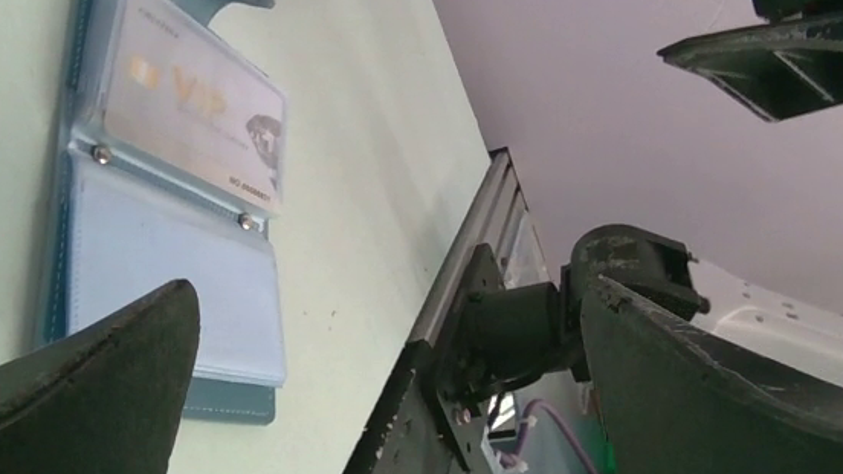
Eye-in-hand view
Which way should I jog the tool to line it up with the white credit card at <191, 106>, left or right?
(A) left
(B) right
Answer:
(A)
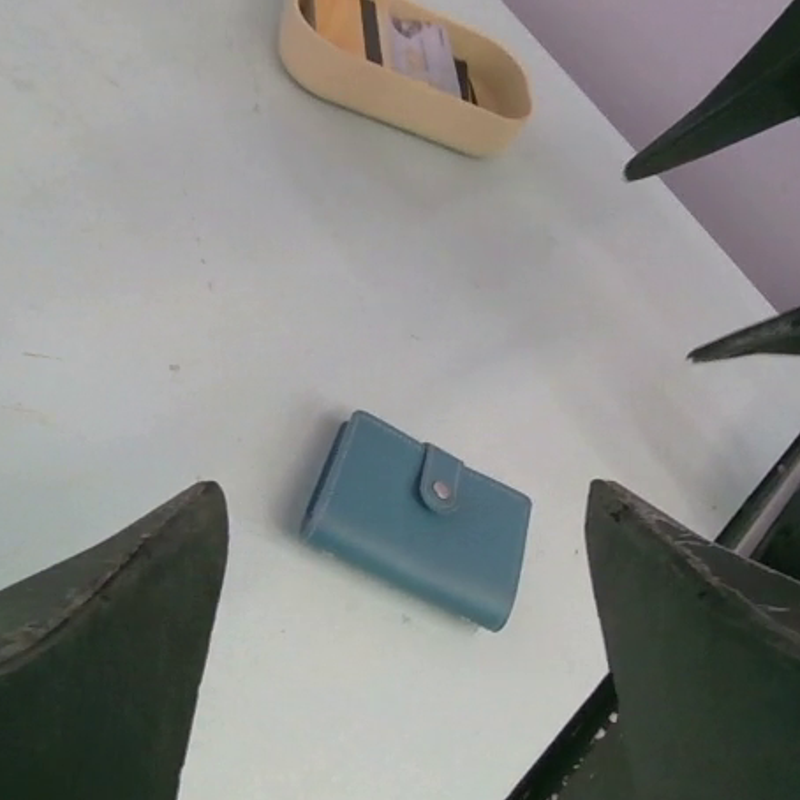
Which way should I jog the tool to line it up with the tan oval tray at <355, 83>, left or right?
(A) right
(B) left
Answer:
(B)
